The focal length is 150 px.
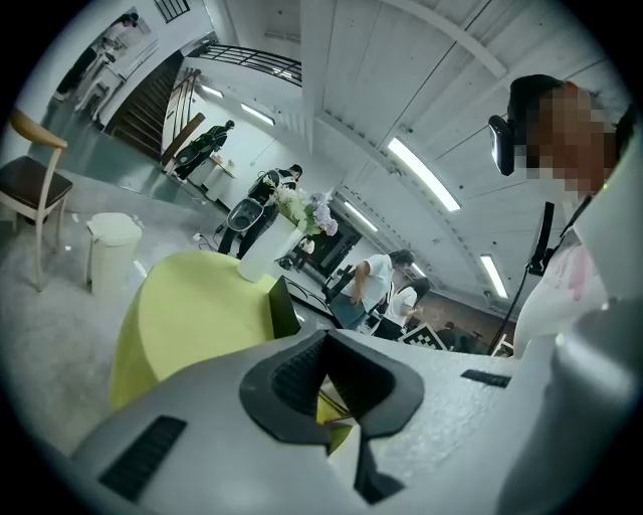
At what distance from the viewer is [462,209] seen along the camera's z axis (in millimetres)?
1888

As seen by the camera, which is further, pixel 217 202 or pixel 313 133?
pixel 217 202

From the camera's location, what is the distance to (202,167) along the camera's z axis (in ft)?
9.241

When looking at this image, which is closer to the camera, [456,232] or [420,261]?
[456,232]

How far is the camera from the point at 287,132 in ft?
10.675

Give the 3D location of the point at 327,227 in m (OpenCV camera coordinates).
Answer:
(0.012, -0.100, 0.514)

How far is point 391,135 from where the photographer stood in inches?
70.07

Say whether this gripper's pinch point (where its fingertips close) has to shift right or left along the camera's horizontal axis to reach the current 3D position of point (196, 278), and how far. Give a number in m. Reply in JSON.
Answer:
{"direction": "left", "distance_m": 0.301}

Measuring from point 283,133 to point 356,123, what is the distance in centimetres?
225.5

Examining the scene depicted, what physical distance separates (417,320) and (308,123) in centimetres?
628.9

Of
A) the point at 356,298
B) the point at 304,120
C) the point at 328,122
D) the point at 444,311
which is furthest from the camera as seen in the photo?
the point at 444,311

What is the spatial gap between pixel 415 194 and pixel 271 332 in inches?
114.62

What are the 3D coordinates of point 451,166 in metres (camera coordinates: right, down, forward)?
(1.705, -1.211, 1.491)

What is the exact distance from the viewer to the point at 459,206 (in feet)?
4.905

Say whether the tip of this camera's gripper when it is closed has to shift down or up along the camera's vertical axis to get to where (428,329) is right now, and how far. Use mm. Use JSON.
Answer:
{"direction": "down", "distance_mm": 75}

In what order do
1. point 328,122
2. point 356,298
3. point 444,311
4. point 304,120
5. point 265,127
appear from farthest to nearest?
point 444,311 → point 265,127 → point 304,120 → point 328,122 → point 356,298

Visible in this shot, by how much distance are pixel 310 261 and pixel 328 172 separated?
2.738 m

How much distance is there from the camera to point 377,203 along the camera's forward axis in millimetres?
3774

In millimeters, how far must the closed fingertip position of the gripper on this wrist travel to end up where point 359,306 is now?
1433

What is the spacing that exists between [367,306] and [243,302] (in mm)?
1326

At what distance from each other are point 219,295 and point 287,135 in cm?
443.7

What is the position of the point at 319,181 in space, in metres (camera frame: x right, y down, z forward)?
(-0.089, -1.828, 3.450)

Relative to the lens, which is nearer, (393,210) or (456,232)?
(456,232)

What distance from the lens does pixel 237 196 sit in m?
3.243

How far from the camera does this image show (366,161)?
8.810 ft

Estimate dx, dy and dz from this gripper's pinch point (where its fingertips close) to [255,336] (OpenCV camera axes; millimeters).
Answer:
(-150, 113, 172)

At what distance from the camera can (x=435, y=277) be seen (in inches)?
176.24
